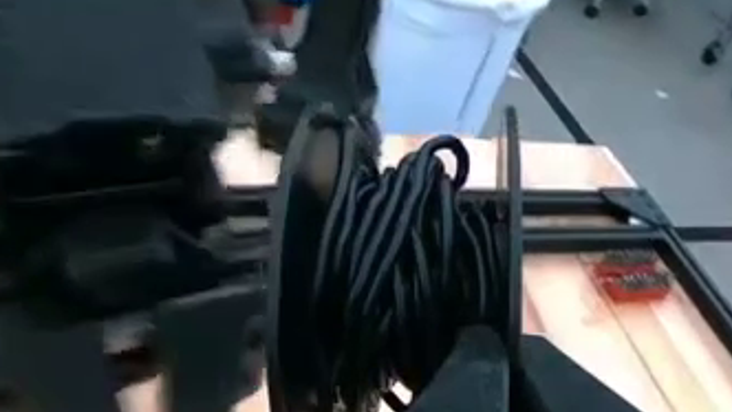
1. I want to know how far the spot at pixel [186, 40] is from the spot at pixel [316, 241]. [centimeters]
approximately 5.4cm
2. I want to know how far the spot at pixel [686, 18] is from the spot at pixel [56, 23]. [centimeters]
approximately 408.5cm
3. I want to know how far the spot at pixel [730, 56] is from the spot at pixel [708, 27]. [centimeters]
approximately 33.2cm
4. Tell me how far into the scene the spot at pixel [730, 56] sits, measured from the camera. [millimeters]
approximately 3393mm
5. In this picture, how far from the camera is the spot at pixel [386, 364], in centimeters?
approximately 12.1cm
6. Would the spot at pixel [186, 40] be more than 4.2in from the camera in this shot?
yes
